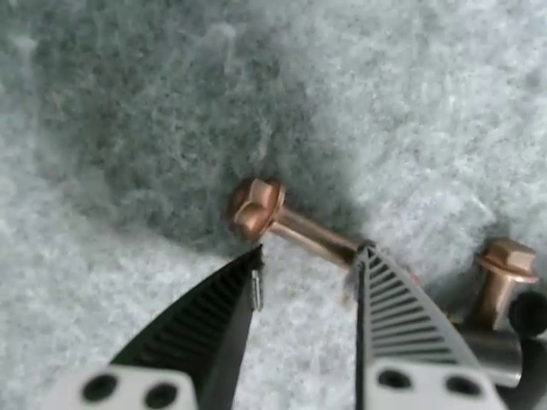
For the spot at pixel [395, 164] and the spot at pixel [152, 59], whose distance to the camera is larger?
The spot at pixel [395, 164].

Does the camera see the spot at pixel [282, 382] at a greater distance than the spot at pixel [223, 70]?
Yep.

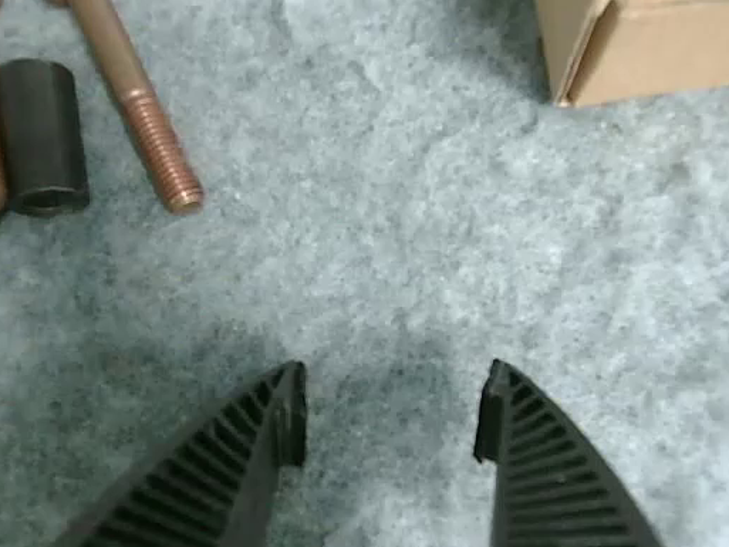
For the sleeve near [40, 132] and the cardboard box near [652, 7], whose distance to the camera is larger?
The sleeve.

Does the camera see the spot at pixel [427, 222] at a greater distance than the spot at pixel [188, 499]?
Yep.

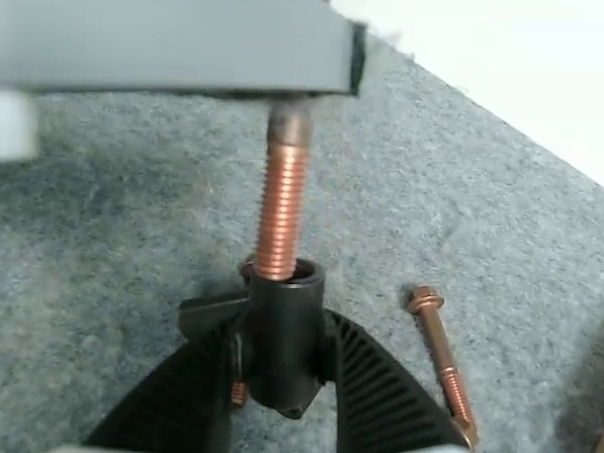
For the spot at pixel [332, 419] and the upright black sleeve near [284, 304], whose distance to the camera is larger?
The spot at pixel [332, 419].

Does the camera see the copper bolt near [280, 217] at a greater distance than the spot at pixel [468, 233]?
Nope.

